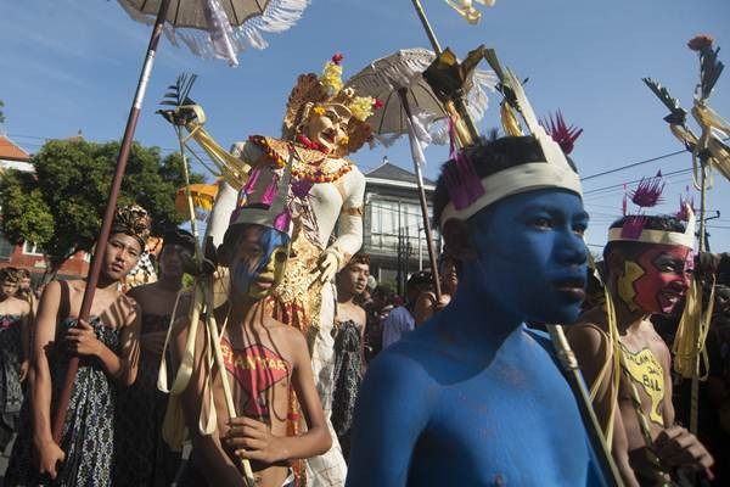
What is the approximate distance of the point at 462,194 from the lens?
61.1 inches

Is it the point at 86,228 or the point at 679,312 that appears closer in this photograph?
the point at 679,312

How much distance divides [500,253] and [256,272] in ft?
4.04

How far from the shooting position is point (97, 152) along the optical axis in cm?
2589

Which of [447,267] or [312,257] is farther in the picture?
[447,267]

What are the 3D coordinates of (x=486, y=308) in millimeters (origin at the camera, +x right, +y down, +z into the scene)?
(299, 161, 1503)

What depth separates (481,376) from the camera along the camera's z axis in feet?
4.65

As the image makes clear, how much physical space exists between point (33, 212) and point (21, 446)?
24829mm

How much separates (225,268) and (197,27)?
1.75m

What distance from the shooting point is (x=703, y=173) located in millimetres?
3094

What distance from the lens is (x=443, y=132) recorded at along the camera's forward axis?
550 cm

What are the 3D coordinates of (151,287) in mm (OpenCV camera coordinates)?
(-1414, 294, 4023)

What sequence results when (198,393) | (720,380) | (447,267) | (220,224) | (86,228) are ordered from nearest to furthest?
(198,393)
(220,224)
(720,380)
(447,267)
(86,228)

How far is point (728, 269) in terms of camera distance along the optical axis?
5.36 meters

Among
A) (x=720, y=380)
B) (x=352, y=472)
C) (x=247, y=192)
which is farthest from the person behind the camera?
(x=720, y=380)

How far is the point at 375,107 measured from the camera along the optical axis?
435 cm

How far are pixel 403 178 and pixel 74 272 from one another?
74.7 ft

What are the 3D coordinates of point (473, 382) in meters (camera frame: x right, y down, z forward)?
(0.25, 0.32, 1.39)

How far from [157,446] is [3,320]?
13.0 ft

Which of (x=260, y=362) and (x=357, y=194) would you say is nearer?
(x=260, y=362)

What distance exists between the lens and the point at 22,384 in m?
6.11

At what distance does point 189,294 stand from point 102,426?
2.65 ft

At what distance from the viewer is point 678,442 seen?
176 centimetres
